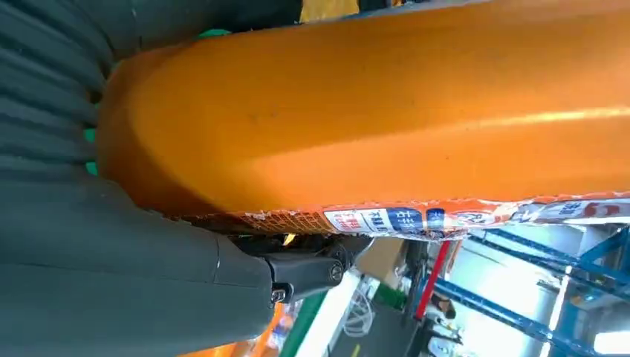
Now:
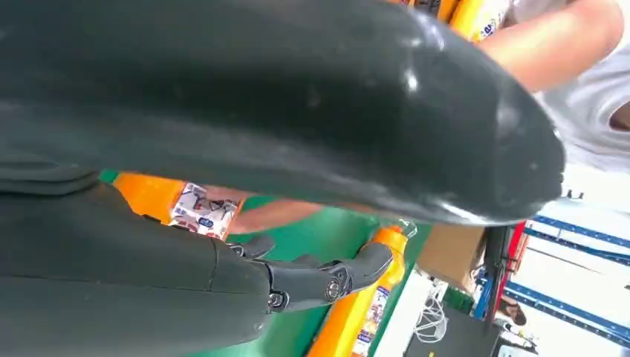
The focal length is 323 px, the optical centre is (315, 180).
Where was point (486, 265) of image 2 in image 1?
[408, 264]
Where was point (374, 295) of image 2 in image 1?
hidden
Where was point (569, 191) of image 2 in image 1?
hidden
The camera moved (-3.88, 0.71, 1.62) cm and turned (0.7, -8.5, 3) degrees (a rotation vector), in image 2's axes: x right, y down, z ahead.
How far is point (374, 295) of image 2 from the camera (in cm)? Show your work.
Same point in image 1: hidden, so can't triangulate
Depth: about 45.1 cm
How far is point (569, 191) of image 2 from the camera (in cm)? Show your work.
Same point in image 1: hidden, so can't triangulate
Depth: about 520.3 cm
